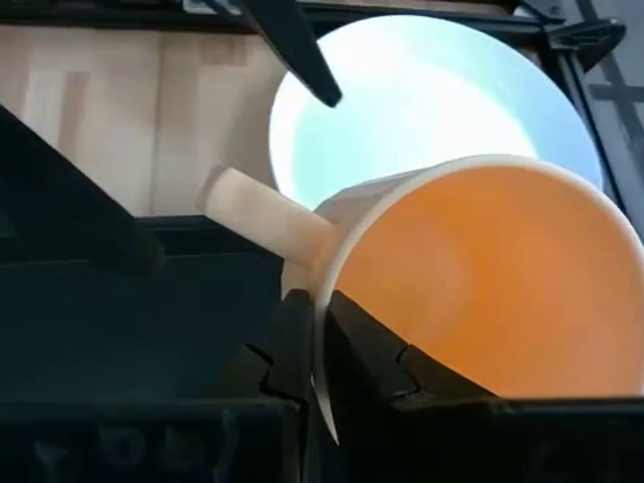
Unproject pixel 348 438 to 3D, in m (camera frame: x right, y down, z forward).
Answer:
(0.005, 0.037, 0.083)

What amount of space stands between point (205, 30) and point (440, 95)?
0.688ft

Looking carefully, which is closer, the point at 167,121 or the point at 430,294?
the point at 430,294

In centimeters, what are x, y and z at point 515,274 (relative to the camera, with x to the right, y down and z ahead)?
(5.6, 1.0, 13.1)

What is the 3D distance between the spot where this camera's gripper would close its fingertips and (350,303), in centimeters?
1.4

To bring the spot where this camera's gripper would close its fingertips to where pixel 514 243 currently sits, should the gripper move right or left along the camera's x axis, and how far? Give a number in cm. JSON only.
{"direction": "right", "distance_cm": 5.3}

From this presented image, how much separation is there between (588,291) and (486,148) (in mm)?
285

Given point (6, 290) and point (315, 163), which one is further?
point (315, 163)

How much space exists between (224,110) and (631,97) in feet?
6.064

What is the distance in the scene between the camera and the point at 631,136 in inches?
63.75

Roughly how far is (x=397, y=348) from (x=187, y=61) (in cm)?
34.6

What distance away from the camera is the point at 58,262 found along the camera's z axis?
274 mm

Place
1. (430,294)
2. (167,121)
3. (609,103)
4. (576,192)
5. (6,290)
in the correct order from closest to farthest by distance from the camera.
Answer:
1. (576,192)
2. (430,294)
3. (6,290)
4. (167,121)
5. (609,103)

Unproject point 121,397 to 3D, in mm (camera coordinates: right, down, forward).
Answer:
(-123, 96, 257)

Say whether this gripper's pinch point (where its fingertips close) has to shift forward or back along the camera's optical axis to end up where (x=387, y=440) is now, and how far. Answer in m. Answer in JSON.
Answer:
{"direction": "back", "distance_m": 0.045}

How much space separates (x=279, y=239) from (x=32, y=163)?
0.171 ft

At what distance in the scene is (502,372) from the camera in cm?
13.0

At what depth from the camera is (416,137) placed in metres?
0.370

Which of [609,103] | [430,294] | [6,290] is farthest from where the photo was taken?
[609,103]

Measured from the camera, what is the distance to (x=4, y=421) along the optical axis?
0.032 meters

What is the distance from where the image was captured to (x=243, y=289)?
29.2 centimetres

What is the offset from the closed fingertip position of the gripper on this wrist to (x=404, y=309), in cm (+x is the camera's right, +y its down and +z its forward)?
(2.5, 0.4, 3.3)

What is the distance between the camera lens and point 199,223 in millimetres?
287

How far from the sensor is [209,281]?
11.41 inches

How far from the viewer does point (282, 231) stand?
95 mm

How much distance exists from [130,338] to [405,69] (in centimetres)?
31.2

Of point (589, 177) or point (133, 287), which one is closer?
point (133, 287)
